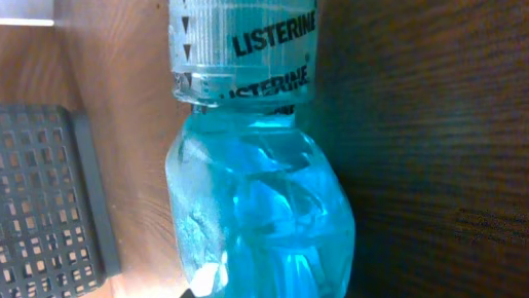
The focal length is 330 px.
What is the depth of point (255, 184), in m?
0.062
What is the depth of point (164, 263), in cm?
29.5
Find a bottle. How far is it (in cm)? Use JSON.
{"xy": [242, 41], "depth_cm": 6.3}
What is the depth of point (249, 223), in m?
0.061
